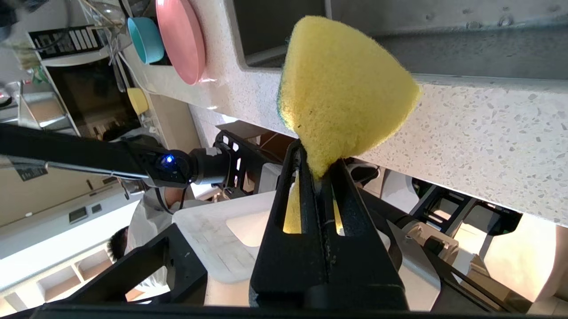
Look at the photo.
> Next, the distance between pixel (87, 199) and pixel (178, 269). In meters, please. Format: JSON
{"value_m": 4.076}
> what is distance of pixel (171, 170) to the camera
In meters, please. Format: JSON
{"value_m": 0.589}
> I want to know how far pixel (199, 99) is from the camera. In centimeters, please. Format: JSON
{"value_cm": 73.3}
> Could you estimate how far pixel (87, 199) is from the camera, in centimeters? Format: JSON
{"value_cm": 357.8}
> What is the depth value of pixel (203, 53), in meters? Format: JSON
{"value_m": 0.578}
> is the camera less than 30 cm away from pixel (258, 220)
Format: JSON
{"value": false}
